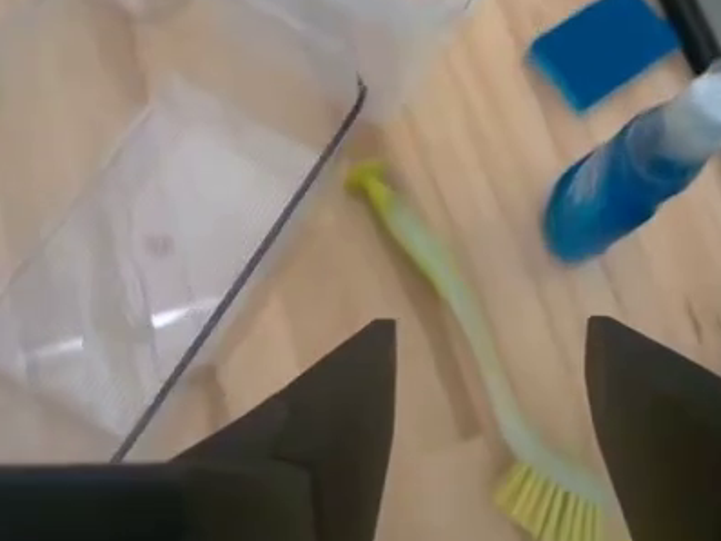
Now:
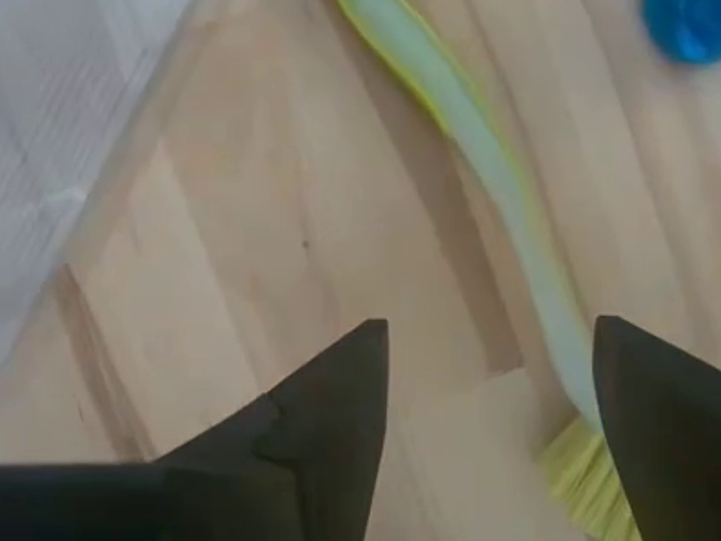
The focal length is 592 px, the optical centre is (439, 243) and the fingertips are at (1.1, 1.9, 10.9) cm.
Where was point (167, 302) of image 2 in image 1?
[270, 384]
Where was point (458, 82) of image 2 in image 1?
[447, 266]
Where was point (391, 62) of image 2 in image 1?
[412, 255]
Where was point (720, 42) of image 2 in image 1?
[581, 251]
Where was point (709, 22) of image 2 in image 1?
[574, 242]
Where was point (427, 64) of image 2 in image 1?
[432, 256]
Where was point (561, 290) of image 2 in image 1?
[502, 387]
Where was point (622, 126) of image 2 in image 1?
[533, 296]
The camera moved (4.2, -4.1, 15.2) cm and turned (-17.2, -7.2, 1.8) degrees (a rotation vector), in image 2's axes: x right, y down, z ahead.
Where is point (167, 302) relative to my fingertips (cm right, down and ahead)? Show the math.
Match in image 1: (270, 384)
Lens distortion: small
With the camera's turn undone = (270, 384) rotated by (17.2, 7.2, -1.8) degrees = (353, 206)
Parallax in x = 353 − 167 = 186 px
Pixels from centre = 353 − 439 = -86 px
Depth = (focal length × move right − pixels from centre × move ahead) ÷ parallax = (592 × 4.2 − (-86) × 15.2) ÷ 186 = (2486.4 − (-1307.2)) ÷ 186 = 3793.6 ÷ 186 = 20.4 cm
Right of the camera = (x − centre x) × depth ÷ focal length = (167 − 439) × 20.4 ÷ 592 = -9.4 cm
Down from the camera = (y − centre y) × depth ÷ focal length = (302 − 243) × 20.4 ÷ 592 = 2.0 cm
Offset = (right, down, depth) − fingertips = (-9.4, 2.0, 20.4) − (1.1, 1.9, 10.9) = (-10.5, 0.1, 9.5) cm
Between the fingers? no
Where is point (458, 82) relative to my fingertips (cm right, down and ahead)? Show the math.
Match in image 1: (447, 266)
Lens distortion: small
With the camera's turn undone = (447, 266) rotated by (17.2, 7.2, -1.8) degrees = (522, 82)
Parallax in x = 522 − 458 = 64 px
Pixels from centre = 522 − 439 = 83 px
Depth = (focal length × move right − pixels from centre × move ahead) ÷ parallax = (592 × 4.2 − 83 × 15.2) ÷ 64 = (2486.4 − 1261.6) ÷ 64 = 1224.8 ÷ 64 = 19.1 cm
Right of the camera = (x − centre x) × depth ÷ focal length = (458 − 439) × 19.1 ÷ 592 = 0.6 cm
Down from the camera = (y − centre y) × depth ÷ focal length = (82 − 243) × 19.1 ÷ 592 = -5.2 cm
Offset = (right, down, depth) − fingertips = (0.6, -5.2, 19.1) − (1.1, 1.9, 10.9) = (-0.5, -7.1, 8.2) cm
Between the fingers? no
